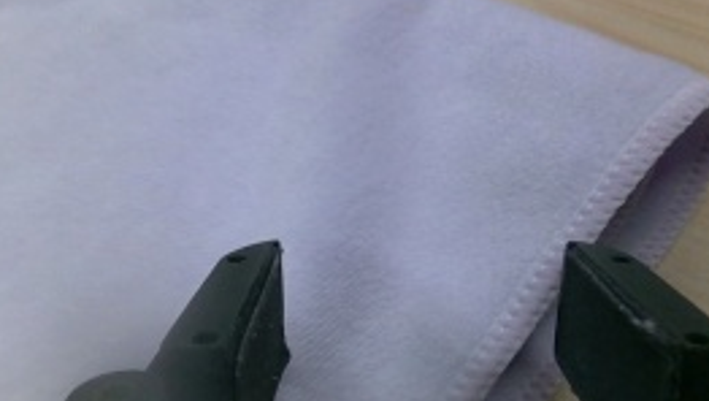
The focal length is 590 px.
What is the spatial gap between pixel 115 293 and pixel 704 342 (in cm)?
12.7

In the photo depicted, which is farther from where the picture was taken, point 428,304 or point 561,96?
point 561,96

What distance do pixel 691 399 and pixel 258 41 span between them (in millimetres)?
156

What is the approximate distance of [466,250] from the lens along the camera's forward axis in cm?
10.8

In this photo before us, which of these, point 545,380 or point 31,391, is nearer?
point 545,380

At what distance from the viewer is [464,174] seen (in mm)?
123

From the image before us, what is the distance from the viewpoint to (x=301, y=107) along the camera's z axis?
0.545 ft

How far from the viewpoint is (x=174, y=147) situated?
0.172 meters

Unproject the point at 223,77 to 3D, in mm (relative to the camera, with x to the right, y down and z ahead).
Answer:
(-39, -37, 182)

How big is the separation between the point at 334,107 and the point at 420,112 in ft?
0.092

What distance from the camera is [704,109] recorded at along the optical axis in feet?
0.352

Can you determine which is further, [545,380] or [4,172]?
[4,172]

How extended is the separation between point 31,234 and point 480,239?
0.423ft

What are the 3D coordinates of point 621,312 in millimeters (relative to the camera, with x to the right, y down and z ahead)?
(35, 15, 74)

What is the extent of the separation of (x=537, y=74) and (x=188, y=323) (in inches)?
3.77

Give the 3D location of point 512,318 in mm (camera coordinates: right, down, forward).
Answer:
(26, 19, 93)

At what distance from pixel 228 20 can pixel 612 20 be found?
0.119 meters

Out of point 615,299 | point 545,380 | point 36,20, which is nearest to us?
point 615,299

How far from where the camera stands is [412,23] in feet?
0.550

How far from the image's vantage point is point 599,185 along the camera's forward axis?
10.0 cm

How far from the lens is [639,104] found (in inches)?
4.40

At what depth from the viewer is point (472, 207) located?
4.53 inches

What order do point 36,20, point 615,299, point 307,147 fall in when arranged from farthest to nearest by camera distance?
point 36,20
point 307,147
point 615,299
